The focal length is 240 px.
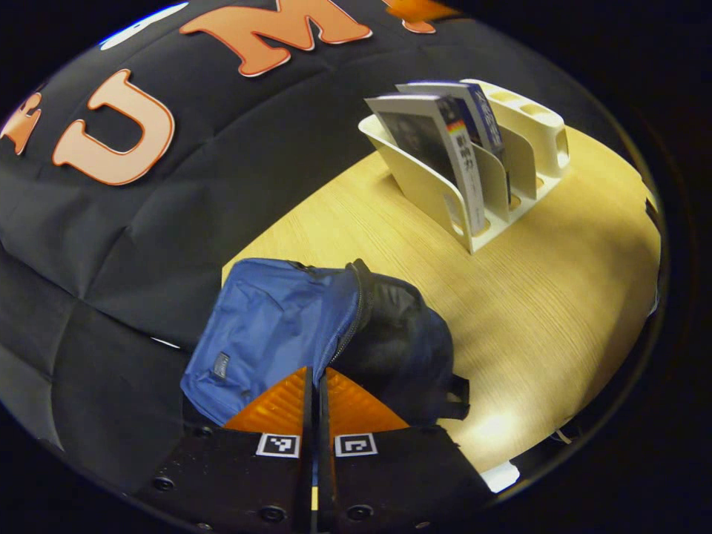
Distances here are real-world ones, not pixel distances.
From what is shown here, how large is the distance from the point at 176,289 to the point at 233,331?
0.427 metres

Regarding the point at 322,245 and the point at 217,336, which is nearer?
the point at 217,336

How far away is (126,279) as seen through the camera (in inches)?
17.37

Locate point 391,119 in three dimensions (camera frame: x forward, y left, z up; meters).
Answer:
(0.281, -0.065, 0.241)

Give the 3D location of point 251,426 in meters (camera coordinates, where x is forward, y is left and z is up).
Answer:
(0.069, 0.038, -0.074)

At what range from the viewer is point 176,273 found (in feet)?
1.879

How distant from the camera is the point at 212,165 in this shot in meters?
0.440

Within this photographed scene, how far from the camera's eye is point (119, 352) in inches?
14.65

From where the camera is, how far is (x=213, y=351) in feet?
1.050

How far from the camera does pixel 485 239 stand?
12.61 inches

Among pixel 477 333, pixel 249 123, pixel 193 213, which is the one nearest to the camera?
pixel 477 333

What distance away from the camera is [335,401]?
98 mm

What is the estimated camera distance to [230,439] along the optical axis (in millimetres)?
53

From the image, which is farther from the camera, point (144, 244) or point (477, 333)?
point (144, 244)

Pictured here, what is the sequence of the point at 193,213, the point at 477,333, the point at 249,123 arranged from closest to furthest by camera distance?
the point at 477,333 < the point at 249,123 < the point at 193,213

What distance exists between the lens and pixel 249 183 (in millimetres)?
533

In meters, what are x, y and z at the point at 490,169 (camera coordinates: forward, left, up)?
(0.259, -0.189, 0.145)

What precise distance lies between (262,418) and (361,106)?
0.690 m

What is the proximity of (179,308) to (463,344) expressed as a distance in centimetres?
76.3

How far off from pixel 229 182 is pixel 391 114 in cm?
43.7

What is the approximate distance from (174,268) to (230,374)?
49.3cm

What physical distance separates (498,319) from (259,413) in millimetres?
320
